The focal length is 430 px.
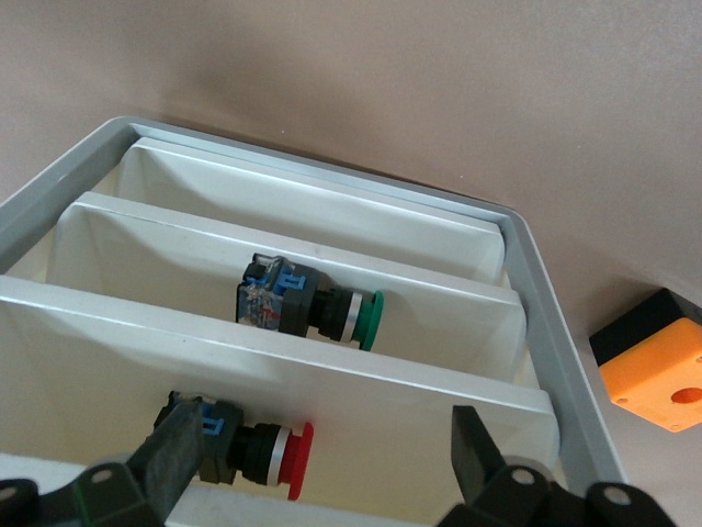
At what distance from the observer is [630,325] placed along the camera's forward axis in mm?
341

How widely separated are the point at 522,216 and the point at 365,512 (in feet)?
0.758

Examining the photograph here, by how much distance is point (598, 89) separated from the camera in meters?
0.244

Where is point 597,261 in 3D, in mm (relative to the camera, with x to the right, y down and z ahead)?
(184, -5, 321)

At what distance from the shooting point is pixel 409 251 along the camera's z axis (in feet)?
1.004

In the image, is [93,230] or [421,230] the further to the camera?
[421,230]

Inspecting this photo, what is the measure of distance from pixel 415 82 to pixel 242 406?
0.209 m

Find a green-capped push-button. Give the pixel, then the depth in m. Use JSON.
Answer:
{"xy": [307, 310], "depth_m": 0.226}

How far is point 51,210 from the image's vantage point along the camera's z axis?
0.694 feet

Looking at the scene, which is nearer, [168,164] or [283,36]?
[283,36]

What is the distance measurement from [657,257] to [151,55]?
376mm

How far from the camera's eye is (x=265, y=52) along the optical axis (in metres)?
0.253

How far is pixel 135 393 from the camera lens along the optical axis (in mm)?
219

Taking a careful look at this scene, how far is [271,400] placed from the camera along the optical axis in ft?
0.704

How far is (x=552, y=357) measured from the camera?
0.212 meters

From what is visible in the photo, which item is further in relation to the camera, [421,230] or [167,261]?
[421,230]

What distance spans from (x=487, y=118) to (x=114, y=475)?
25.7 cm

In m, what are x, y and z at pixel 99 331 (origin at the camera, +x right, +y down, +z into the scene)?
(-0.110, 0.027, 0.182)
